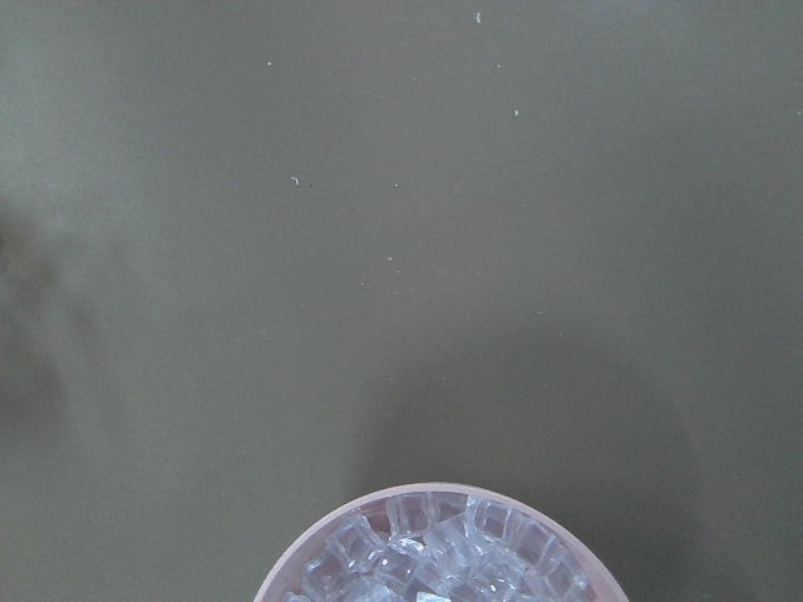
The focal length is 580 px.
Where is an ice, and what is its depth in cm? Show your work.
Location: (408, 514)
Edges: (389, 517), (429, 513)
Apparent size = √((429 − 389)² + (517 − 513)²) = 40 px
Actual size ≈ 2.1 cm
Depth = focal length × actual size ÷ apparent size = 580 × 2.1 ÷ 40 = 30.4 cm
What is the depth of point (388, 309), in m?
0.38
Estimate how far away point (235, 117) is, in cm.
40.3
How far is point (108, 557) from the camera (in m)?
0.39
